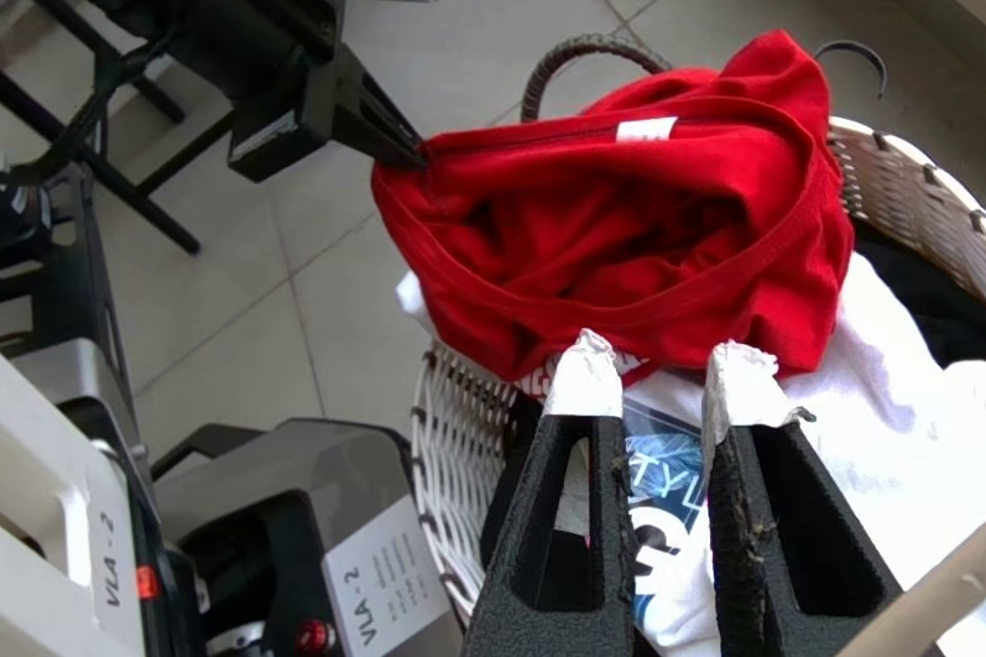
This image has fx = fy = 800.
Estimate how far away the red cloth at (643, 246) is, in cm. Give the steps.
True size ≈ 22.0 cm
Edge pixels: (431, 312), (839, 186)
Apparent size = √((839 - 431)² + (312 - 186)²) = 427 px
Distance from the camera = focal length · true size / apparent size = 800 · 22.0 / 427 = 41.2 cm
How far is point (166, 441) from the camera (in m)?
1.206
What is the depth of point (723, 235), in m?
0.384
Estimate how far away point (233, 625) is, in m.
0.675
